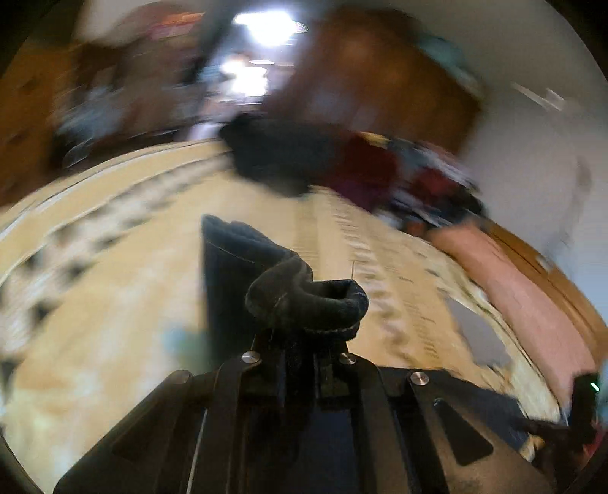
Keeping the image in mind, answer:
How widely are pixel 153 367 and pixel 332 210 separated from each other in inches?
36.00

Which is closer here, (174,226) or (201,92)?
(174,226)

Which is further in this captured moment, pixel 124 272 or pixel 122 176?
pixel 122 176

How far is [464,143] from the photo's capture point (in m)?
1.985

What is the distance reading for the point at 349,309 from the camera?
0.301 feet

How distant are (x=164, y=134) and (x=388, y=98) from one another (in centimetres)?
202.9

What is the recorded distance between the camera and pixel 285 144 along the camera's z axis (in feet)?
2.386

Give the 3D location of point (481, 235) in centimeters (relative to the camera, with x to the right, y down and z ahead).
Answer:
(126.4, -12.1, 132.5)

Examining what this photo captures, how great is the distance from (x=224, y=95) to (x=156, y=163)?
2160 millimetres

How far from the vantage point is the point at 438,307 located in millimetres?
703

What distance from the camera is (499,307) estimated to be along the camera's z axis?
2.737 feet

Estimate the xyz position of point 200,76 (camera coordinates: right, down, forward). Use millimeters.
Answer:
(-1002, -1692, 1600)

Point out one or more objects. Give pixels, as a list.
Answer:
- jeans (304, 300)
- pink pillow (513, 274)

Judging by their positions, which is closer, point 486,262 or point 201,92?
point 486,262

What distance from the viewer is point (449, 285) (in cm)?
102.9

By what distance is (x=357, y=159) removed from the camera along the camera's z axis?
1.565 m

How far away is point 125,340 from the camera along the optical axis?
16.1cm

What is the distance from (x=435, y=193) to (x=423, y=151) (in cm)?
44.0
